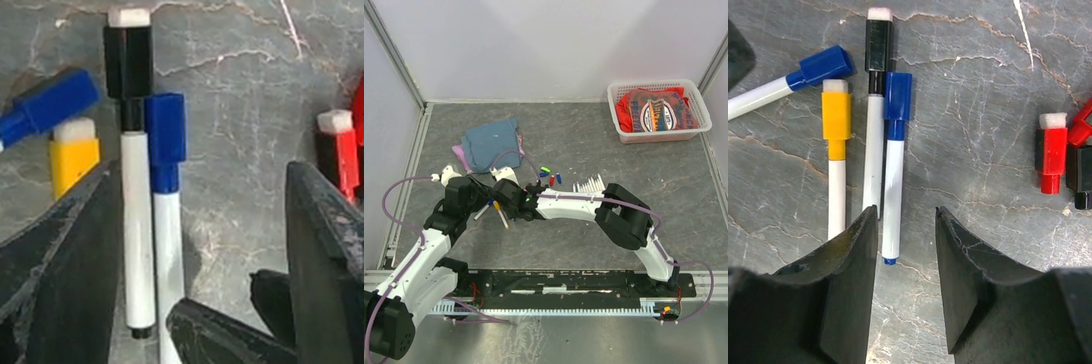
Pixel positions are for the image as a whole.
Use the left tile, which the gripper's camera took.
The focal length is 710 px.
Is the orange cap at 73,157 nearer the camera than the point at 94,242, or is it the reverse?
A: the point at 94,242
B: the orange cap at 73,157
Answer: A: the point at 94,242
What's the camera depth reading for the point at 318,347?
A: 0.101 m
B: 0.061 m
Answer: A: 0.101 m
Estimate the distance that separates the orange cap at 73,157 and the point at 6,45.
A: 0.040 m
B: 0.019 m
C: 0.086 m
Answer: A: 0.040 m
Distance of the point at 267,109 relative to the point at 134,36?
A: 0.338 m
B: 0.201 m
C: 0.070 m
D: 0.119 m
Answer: C: 0.070 m
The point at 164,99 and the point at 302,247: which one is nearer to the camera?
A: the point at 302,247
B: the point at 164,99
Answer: A: the point at 302,247
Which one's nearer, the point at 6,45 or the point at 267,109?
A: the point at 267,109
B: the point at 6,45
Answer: B: the point at 6,45
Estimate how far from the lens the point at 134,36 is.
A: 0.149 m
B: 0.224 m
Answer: B: 0.224 m
